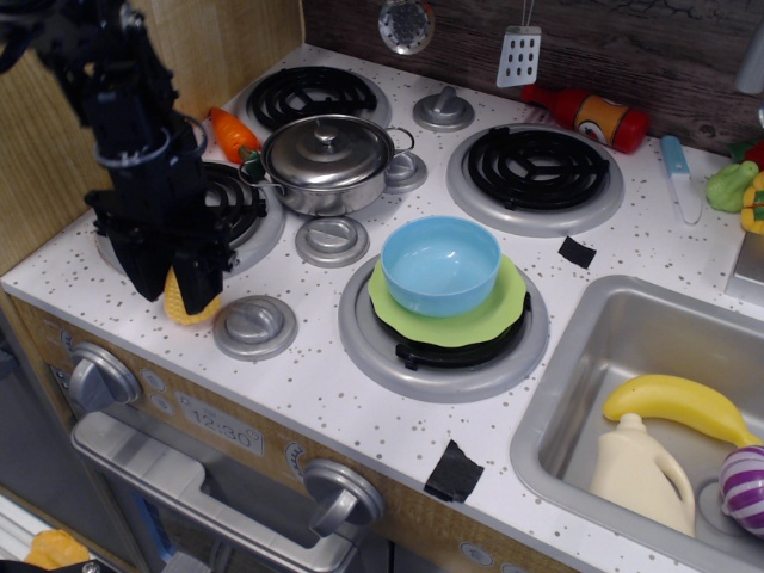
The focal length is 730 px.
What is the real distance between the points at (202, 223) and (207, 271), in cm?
3.4
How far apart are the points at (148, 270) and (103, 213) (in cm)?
4.4
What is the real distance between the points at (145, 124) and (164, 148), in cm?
1.7
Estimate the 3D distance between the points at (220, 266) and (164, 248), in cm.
4.0
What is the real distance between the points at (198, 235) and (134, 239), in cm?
4.8
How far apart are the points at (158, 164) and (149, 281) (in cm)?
9.5
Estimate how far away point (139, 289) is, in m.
0.455
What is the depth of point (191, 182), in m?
0.420
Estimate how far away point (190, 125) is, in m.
0.407
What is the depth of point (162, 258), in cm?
46.3
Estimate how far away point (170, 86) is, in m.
0.389
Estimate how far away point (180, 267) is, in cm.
41.7
